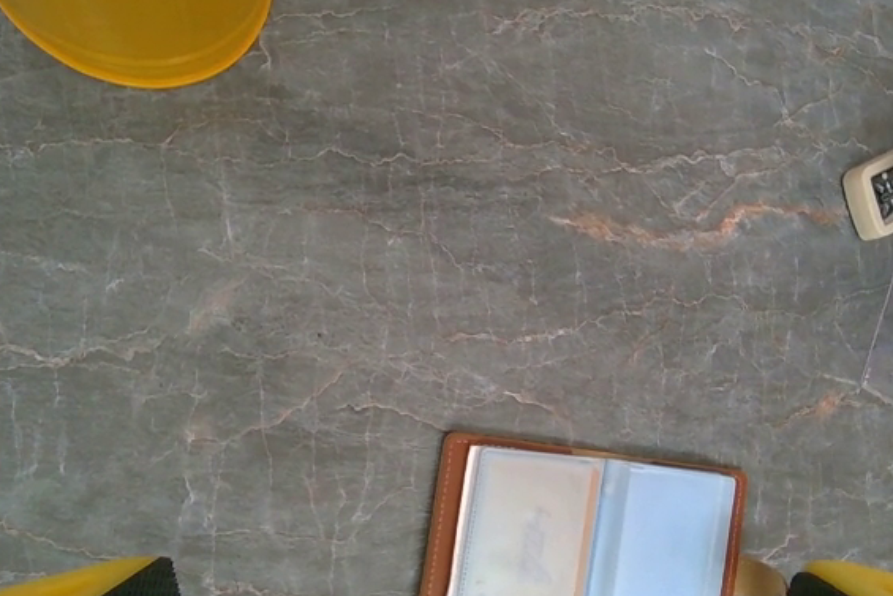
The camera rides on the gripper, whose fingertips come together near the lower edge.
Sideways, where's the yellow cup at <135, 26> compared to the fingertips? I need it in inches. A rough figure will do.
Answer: left: 4 inches
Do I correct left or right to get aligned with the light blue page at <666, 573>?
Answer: right
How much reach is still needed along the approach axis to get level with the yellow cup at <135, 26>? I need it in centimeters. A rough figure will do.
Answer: roughly 13 centimeters
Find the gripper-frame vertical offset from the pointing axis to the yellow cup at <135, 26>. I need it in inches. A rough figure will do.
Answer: up: 3 inches
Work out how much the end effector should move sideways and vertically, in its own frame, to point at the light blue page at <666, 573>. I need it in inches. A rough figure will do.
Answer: right: 3 inches, down: 6 inches
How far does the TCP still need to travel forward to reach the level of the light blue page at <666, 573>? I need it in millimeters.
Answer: roughly 145 millimeters
